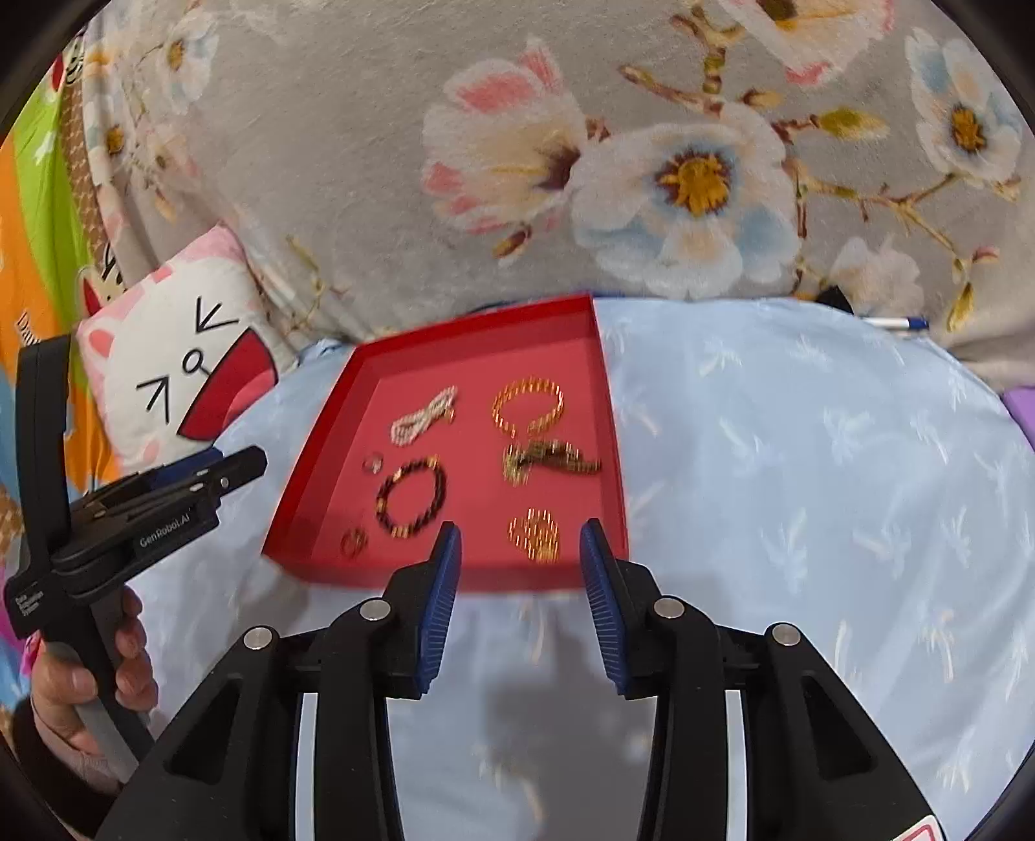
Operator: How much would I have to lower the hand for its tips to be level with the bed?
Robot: 4.0 inches
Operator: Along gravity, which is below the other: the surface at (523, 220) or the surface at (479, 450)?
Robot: the surface at (479, 450)
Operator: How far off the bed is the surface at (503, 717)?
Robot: 0.0 inches
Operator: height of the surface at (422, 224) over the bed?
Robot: 5.3 inches
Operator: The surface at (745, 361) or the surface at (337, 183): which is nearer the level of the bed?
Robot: the surface at (745, 361)
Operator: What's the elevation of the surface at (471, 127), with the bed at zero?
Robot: 8.9 inches
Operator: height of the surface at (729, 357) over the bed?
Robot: 0.7 inches
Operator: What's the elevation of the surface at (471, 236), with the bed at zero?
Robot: 4.2 inches
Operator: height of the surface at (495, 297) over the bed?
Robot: 0.9 inches
